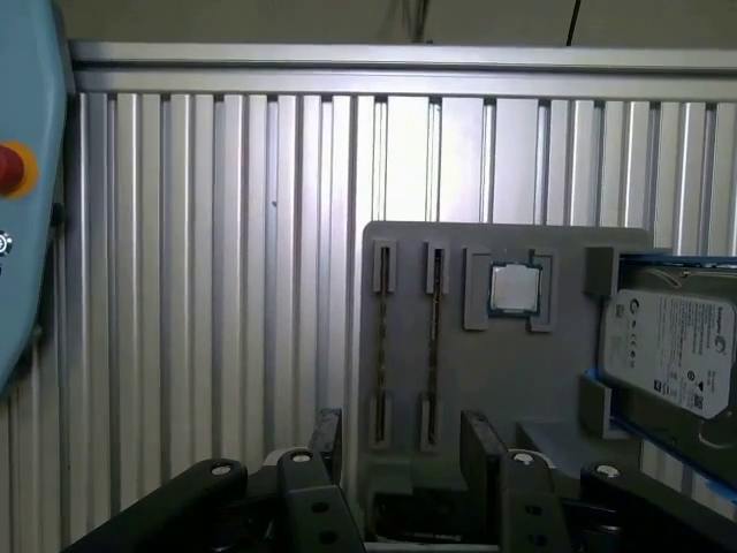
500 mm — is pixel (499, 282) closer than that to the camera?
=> yes
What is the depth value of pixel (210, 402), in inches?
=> In this image, the depth of pixel (210, 402) is roughly 13.4 in.
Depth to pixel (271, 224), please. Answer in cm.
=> Pixel (271, 224) appears at a camera distance of 33.5 cm.
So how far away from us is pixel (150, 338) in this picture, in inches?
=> Looking through the camera, pixel (150, 338) is about 13.4 in away.
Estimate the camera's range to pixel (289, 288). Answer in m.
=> Pixel (289, 288) is at a depth of 0.336 m.
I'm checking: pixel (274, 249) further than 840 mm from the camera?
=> no
